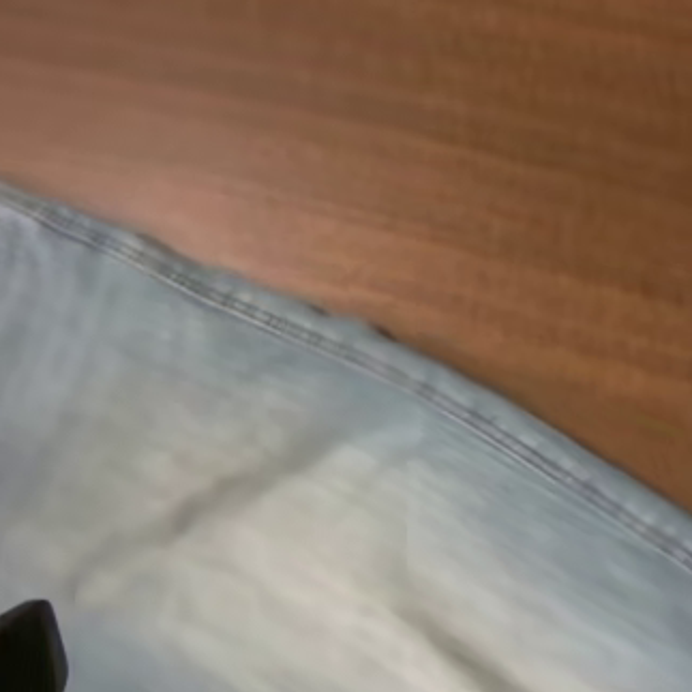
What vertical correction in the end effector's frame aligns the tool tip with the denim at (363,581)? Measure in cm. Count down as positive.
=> 11.7
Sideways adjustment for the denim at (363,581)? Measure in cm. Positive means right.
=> -2.0
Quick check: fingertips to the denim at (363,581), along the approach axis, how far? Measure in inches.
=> 5.9
